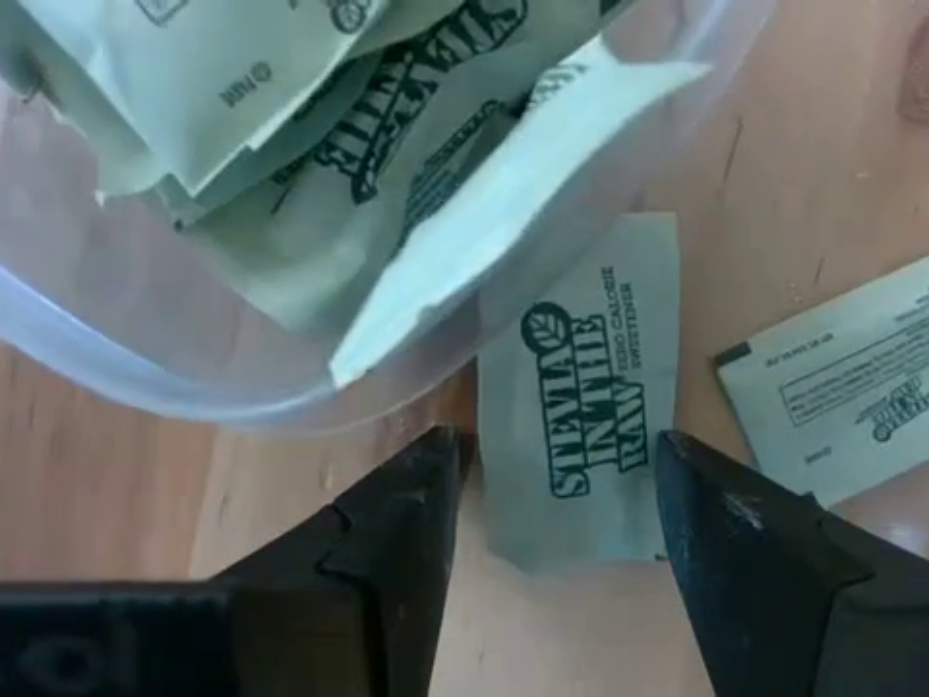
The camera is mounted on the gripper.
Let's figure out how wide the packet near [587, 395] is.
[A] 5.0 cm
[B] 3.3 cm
B
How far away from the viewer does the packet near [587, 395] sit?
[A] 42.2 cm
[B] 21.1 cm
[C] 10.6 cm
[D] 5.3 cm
C
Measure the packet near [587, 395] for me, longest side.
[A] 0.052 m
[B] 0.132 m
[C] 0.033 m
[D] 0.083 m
A
